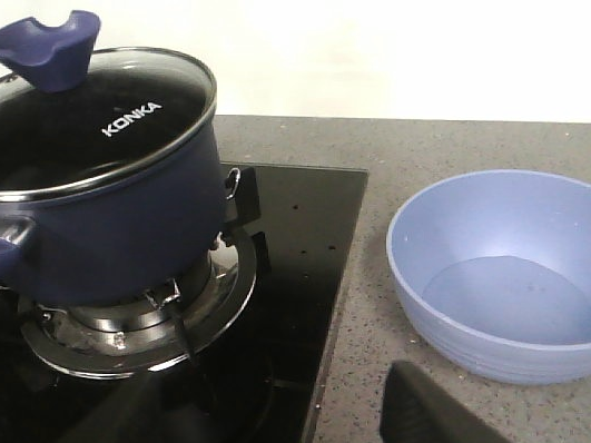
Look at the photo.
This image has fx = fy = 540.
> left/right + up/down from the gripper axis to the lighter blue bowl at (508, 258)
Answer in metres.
Right by 0.161m and down by 0.062m.
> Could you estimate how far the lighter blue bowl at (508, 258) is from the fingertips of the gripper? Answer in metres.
Approximately 0.303m.
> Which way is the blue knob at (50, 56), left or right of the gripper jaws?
Left.
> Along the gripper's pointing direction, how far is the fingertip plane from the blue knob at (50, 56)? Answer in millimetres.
Approximately 204mm.
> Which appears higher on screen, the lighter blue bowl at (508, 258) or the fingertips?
The lighter blue bowl at (508, 258).
